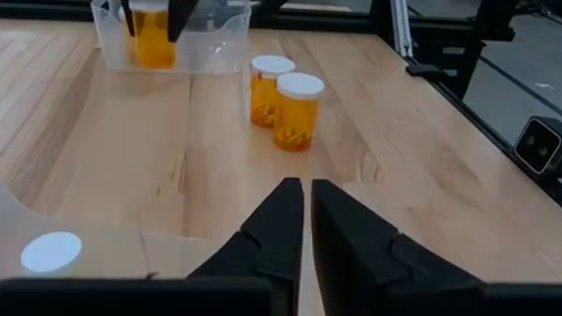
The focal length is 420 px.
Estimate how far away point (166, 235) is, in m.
0.310
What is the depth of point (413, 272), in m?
0.061
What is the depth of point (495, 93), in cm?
233.5
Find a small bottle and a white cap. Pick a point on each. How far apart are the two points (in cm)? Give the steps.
Small bottle: at (268, 66), depth ≈ 43.0 cm
White cap: at (301, 86), depth ≈ 39.5 cm
Difference across the image ≈ 3.9 cm
Depth difference = 43.0 − 39.5 = 3.5 cm
Straight-line distance = √(difference across the image² + depth difference²) = √(3.9² + 3.5²) = 5.2 cm
